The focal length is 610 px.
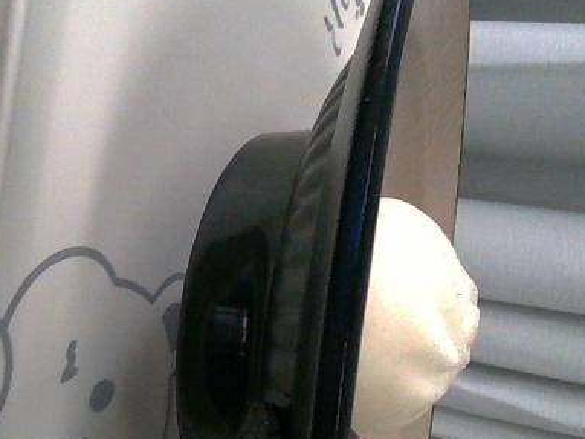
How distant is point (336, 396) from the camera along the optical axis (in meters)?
0.072

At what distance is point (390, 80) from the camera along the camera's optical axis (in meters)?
0.077

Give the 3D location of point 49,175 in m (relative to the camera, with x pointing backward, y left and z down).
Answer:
(-0.129, 0.053, -0.010)

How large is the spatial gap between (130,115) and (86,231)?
33 mm

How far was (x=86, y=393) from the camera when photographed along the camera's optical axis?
0.149 metres

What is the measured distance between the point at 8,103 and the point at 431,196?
0.159 meters

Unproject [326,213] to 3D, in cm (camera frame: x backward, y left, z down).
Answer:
(-7.5, -0.4, -0.1)

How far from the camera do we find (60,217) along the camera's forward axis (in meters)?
0.134

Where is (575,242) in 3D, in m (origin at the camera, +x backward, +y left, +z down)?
(-0.362, -0.159, 0.014)

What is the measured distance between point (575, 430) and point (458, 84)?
232 millimetres

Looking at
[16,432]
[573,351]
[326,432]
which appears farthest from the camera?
[573,351]

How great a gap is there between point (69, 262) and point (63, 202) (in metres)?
0.014

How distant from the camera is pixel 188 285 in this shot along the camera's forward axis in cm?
13.2

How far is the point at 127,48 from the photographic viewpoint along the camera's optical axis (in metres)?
0.151

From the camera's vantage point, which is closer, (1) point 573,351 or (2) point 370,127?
(2) point 370,127

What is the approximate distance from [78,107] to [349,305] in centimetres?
9.1

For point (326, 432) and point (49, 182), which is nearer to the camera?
point (326, 432)

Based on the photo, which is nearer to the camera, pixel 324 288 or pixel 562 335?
pixel 324 288

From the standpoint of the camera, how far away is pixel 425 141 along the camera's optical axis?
209 millimetres

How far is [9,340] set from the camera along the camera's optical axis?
0.397ft

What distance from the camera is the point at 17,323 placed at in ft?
0.404

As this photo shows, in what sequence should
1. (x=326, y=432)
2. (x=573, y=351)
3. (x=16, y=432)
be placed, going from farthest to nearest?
(x=573, y=351), (x=16, y=432), (x=326, y=432)
